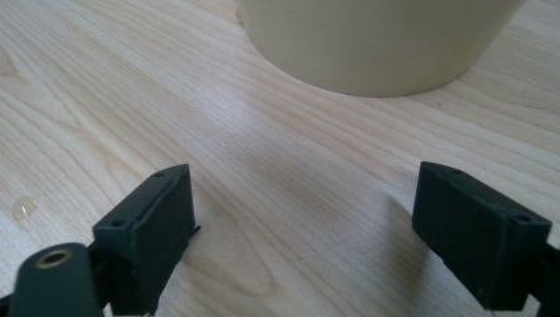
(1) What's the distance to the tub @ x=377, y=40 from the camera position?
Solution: 0.11 m
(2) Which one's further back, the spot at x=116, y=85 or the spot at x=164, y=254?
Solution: the spot at x=116, y=85
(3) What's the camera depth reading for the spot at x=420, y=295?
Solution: 0.09 m
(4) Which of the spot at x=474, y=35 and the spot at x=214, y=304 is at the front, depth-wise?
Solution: the spot at x=214, y=304
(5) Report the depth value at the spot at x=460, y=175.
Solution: 0.08 m
